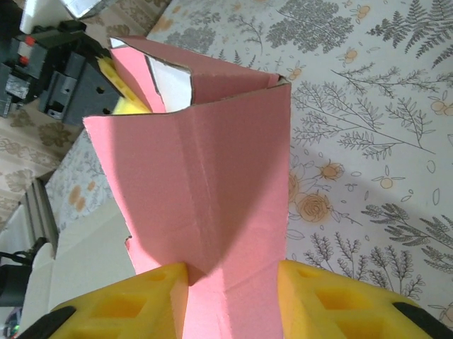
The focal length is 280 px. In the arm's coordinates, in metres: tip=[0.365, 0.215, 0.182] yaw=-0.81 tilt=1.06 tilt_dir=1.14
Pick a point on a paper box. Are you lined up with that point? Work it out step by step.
Paper box: pixel (195, 171)
Going straight down, the gripper lands at: (232, 274)
Gap right in the image: about 0.010 m (measured parallel to the ground, though from here the point appears left of the landing spot)
Gap up in the image: about 0.022 m
Image right, in the arm's axes = (cos(yaw), sin(yaw)) = (cos(-0.81), sin(-0.81)) = (0.689, -0.724)
Image up, in the arm's axes = (-sin(yaw), cos(yaw)) = (0.724, 0.689)
Move = gap right * image right + gap up * image up = 0.010 * (0.689, -0.724) + 0.022 * (0.724, 0.689) = (0.023, 0.008) m
New position = tip + move = (0.365, 0.215) + (0.023, 0.008) = (0.388, 0.223) m
Length of the move = sqrt(0.023^2 + 0.008^2) = 0.024 m
Lined up (within 0.02 m)? 0.024 >= 0.02, so no
